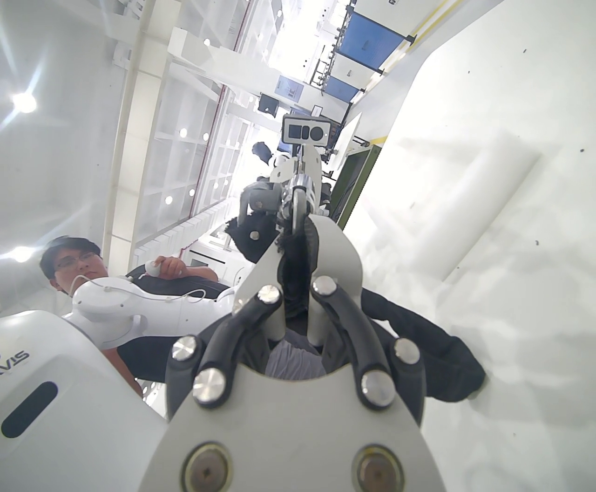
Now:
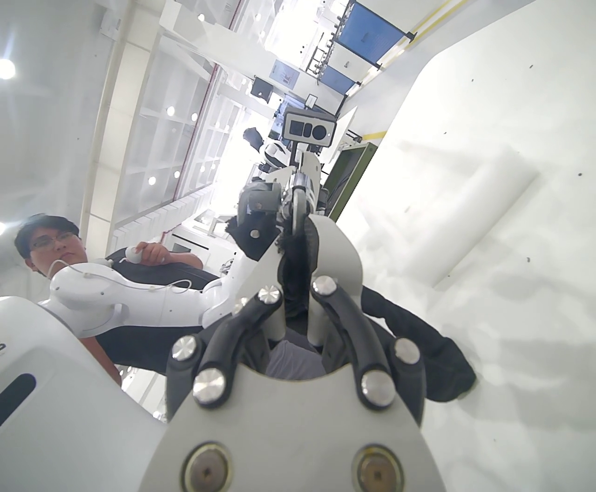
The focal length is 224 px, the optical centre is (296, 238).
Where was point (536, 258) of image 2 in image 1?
[544, 240]
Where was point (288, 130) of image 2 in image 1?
[287, 134]
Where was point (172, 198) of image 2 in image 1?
[188, 215]
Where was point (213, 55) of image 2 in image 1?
[220, 76]
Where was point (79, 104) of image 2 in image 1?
[97, 132]
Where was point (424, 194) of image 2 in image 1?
[427, 189]
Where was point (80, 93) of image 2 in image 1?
[98, 121]
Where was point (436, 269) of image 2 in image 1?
[442, 262]
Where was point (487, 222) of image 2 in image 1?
[491, 209]
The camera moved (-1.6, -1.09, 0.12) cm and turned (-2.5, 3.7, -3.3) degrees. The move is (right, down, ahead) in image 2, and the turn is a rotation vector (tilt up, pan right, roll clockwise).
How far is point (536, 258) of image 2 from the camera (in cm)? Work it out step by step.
In image 1: (544, 240)
Lens distortion: too large to triangulate
Estimated depth ≈ 17.3 cm
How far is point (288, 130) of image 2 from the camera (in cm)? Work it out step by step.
In image 1: (287, 134)
Lens distortion: small
With the camera's turn undone = (287, 134) rotated by (2.5, -3.7, 3.3) degrees = (279, 121)
Shift in x = 279 - 288 = -9 px, too small to triangulate
Estimated depth ≈ 28.0 cm
